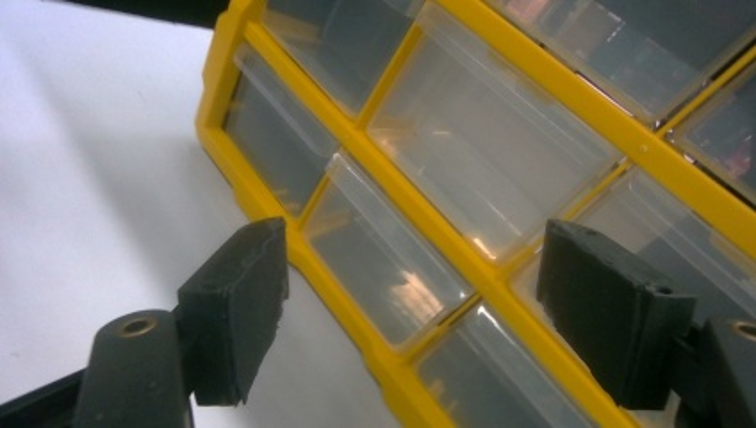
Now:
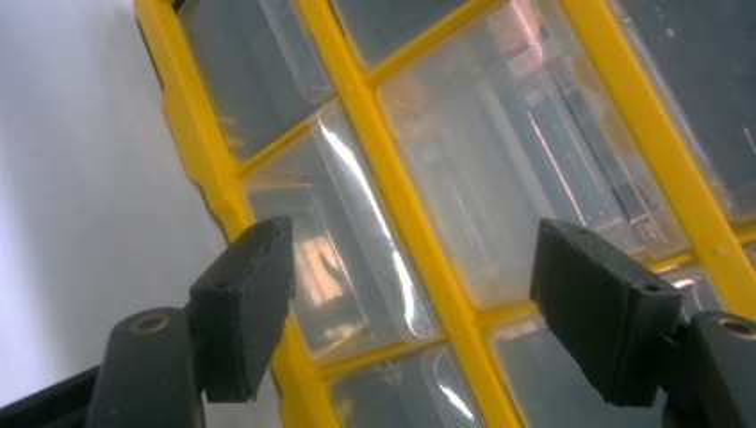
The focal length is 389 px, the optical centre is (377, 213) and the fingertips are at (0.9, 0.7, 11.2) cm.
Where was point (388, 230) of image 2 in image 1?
[411, 232]
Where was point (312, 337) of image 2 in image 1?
[392, 334]
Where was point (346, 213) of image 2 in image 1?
[377, 230]
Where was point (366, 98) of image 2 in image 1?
[360, 139]
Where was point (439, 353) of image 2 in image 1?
[478, 310]
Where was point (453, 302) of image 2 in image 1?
[473, 265]
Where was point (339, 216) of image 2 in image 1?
[377, 236]
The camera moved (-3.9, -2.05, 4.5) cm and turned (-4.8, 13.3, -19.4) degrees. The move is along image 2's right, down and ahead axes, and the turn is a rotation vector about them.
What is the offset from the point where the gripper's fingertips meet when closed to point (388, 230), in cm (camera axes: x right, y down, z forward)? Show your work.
Same point in image 1: (411, 232)
Lens distortion: small
With the camera's turn undone = (411, 232) rotated by (4.8, -13.3, 19.4) degrees = (319, 195)
Disparity in x = 319 - 388 = -69 px
Pixels from centre = 319 - 377 = -58 px
Depth = (focal length × move right - pixels from centre × move ahead) / disparity = (389 × (-3.9) - (-58) × 4.5) / (-69) = (-1517.1 - (-261)) / (-69) = -1256.1 / (-69) = 18.2 cm
Right of the camera = (x - centre x) × depth / focal length = (388 - 377) × 18.2 / 389 = 0.5 cm
Down from the camera = (y - centre y) × depth / focal length = (230 - 213) × 18.2 / 389 = 0.8 cm
From the fingertips = (right, down, depth) - fingertips = (0.5, 0.8, 18.2) - (0.9, 0.7, 11.2) = (-0.4, 0.1, 7.0) cm
Between the fingers? no
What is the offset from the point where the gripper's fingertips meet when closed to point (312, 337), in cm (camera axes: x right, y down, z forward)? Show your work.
Same point in image 1: (392, 334)
Lens distortion: small
With the camera's turn undone = (392, 334) rotated by (4.8, -13.3, 19.4) degrees = (267, 285)
Disparity in y = 285 - 337 = -52 px
Pixels from centre = 285 - 213 = 72 px
Depth = (focal length × move down - pixels from centre × move ahead) / disparity = (389 × (-2.05) - 72 × 4.5) / (-52) = (-797.45 - 324) / (-52) = -1121.45 / (-52) = 21.6 cm
Right of the camera = (x - centre x) × depth / focal length = (312 - 377) × 21.6 / 389 = -3.6 cm
Down from the camera = (y - centre y) × depth / focal length = (337 - 213) × 21.6 / 389 = 6.9 cm
From the fingertips = (right, down, depth) - fingertips = (-3.6, 6.9, 21.6) - (0.9, 0.7, 11.2) = (-4.5, 6.2, 10.4) cm
Between the fingers? no
